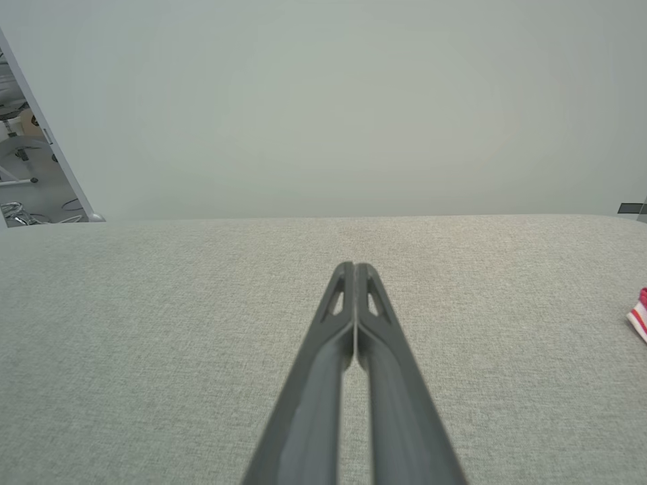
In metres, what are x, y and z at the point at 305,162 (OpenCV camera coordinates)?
(-0.034, -0.153, 0.635)

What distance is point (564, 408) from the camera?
0.628 feet

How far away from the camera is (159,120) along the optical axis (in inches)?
26.27

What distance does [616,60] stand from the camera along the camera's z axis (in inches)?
16.89

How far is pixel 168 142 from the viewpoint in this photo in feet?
2.266

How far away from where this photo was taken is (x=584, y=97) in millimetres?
464

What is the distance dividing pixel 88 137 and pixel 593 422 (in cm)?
93.1

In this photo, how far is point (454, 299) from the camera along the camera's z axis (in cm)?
28.0

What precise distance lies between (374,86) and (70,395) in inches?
21.06

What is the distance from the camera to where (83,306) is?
32.4 cm

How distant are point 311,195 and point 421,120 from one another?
25.2cm

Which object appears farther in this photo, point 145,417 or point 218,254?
point 218,254

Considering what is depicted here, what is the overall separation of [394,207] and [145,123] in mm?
525

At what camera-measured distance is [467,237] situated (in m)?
0.370

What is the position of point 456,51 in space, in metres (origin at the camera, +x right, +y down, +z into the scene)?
(0.197, -0.284, 0.476)

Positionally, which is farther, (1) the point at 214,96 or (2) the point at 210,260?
(1) the point at 214,96

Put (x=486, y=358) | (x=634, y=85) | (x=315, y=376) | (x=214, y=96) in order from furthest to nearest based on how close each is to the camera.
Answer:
(x=214, y=96) > (x=634, y=85) > (x=486, y=358) > (x=315, y=376)

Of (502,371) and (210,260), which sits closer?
(502,371)

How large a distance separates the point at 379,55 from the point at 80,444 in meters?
0.565

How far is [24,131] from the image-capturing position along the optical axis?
2.158 meters

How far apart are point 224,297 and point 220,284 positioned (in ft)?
0.072

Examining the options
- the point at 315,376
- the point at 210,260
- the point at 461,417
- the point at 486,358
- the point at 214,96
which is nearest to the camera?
the point at 315,376

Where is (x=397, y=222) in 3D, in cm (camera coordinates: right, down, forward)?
(9.5, -2.5, 42.1)
